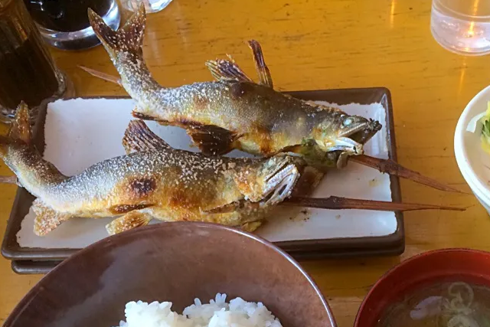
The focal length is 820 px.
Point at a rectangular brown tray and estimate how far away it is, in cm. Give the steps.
Location: (289, 246)
Edges: (4, 237), (396, 179)
Span in the image = √((396 - 4)² + (237 - 179)²) = 396 px
True span ≈ 21.7 cm
Depth = focal length · true span / span in the image = 820 · 21.7 / 396 = 44.9 cm
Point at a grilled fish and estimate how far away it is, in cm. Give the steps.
Location: (244, 110)
Edges: (91, 24), (455, 190)
Span in the image = √((455 - 91)² + (190 - 24)²) = 400 px
True span ≈ 22.9 cm
Depth = focal length · true span / span in the image = 820 · 22.9 / 400 = 46.9 cm
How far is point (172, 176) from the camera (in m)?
0.45
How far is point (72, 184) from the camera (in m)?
0.45
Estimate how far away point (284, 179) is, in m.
0.44
